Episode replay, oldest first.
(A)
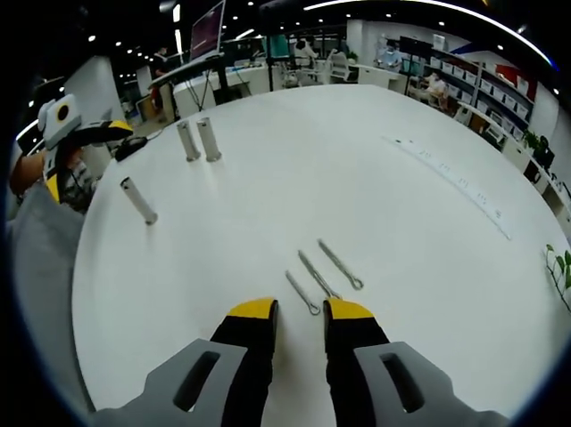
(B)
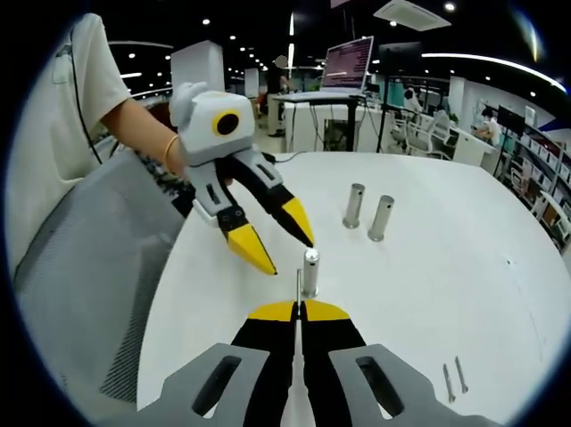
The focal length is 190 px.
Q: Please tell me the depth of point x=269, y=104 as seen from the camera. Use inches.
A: 124.5 in
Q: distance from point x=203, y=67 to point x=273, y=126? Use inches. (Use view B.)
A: 84.8 in
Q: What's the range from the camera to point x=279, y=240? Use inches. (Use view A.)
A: 6.3 in
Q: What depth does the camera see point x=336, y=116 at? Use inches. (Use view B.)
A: 69.8 in
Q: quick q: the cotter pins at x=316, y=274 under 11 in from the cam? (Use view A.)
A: yep
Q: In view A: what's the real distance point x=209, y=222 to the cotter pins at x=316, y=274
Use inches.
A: 4.4 in
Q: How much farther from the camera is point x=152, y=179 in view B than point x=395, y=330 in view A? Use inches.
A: 5.6 in
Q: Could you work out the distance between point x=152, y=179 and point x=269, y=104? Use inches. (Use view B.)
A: 142.5 in
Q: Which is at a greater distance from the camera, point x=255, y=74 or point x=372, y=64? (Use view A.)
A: point x=372, y=64
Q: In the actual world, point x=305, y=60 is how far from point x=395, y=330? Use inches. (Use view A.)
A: 172.3 in
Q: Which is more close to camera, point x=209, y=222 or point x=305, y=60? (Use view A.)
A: point x=209, y=222
